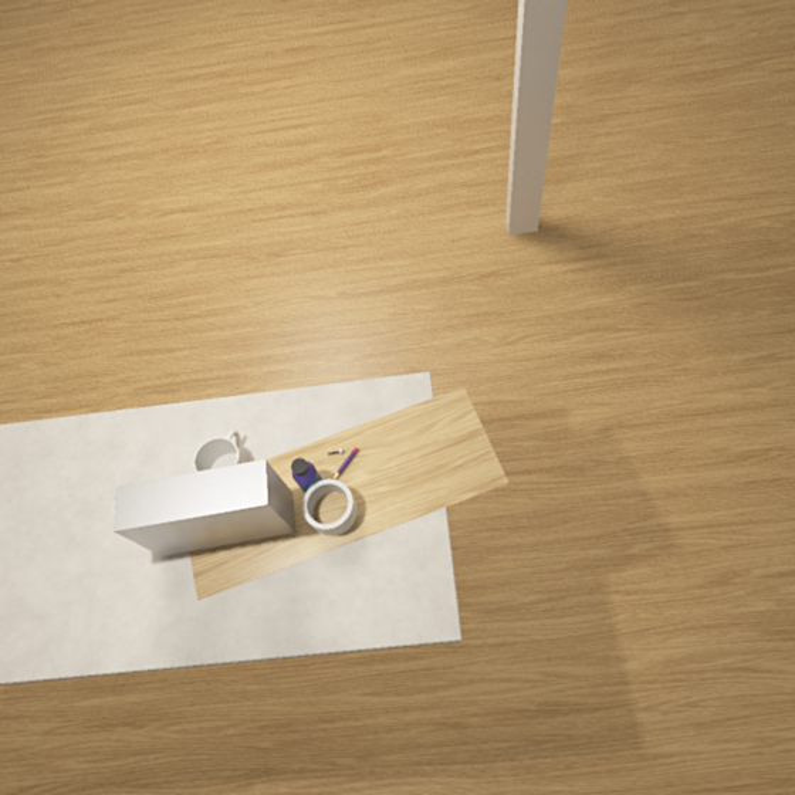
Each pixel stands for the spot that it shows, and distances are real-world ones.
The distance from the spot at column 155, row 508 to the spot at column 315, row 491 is 27.5cm.
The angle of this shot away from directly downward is 28 deg.
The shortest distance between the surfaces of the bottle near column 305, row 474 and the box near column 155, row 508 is 1.8cm.
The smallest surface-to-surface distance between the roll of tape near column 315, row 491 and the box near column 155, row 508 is 2.7cm.
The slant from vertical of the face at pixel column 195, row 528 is 0 deg.
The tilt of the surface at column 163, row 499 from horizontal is 0 deg.
